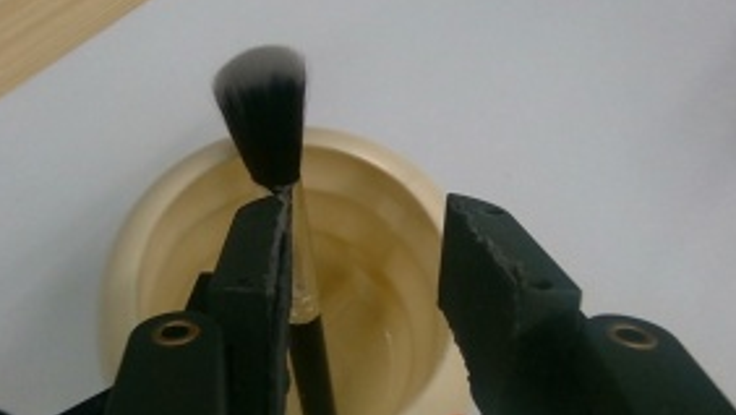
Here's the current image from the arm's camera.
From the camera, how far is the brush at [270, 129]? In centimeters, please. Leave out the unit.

13.8

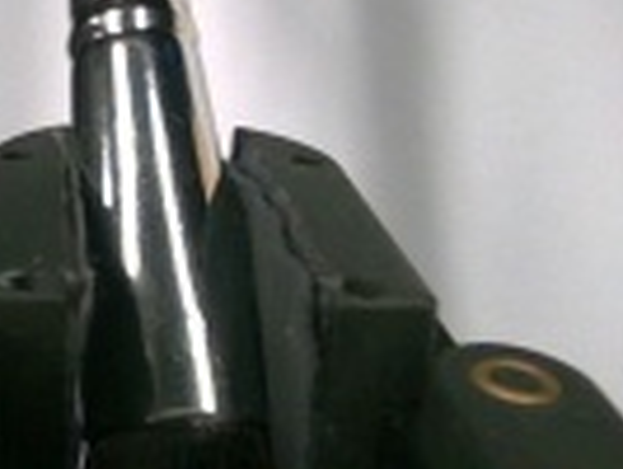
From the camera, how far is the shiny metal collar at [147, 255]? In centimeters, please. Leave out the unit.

9.1

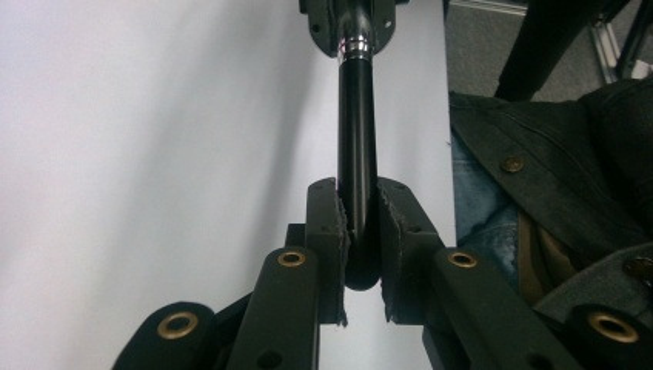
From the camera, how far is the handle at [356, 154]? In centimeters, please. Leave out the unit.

10.0

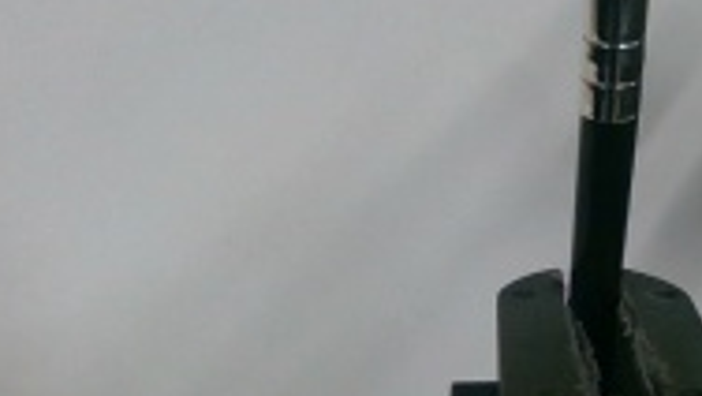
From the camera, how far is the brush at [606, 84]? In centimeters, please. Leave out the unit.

8.6

